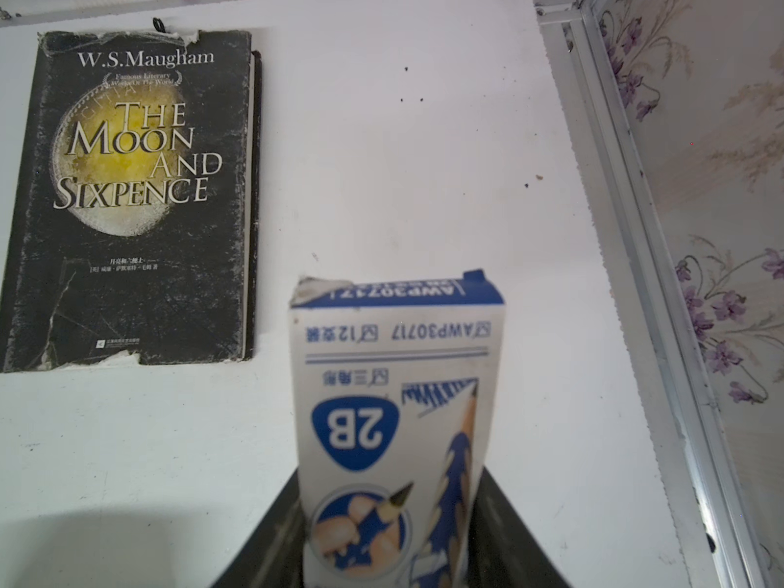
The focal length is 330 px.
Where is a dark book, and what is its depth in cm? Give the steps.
Position in the image: (129, 274)
Opposite edges: (122, 353), (132, 33)
Size in the image = sqrt((132 - 122)^2 + (353 - 33)^2) = 320 px
Real size: about 20.9 cm
Depth = focal length * real size / size in the image = 330 * 20.9 / 320 = 21.6 cm
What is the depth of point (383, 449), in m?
0.07
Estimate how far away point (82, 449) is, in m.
0.21
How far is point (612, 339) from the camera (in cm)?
22.8
